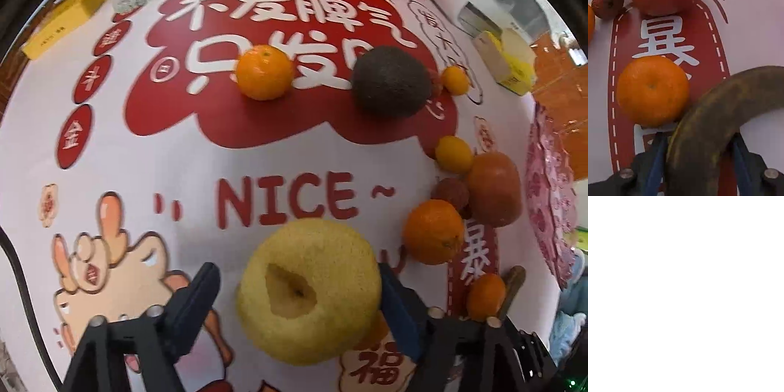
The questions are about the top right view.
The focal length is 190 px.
Am I right that the large orange at <653, 88> is wider than 9 centimetres? (Y/N)
Answer: N
how far away is the dark brown banana at <722, 119> from the camera in this shot
Answer: Roughly 10.5 centimetres from the viewpoint.
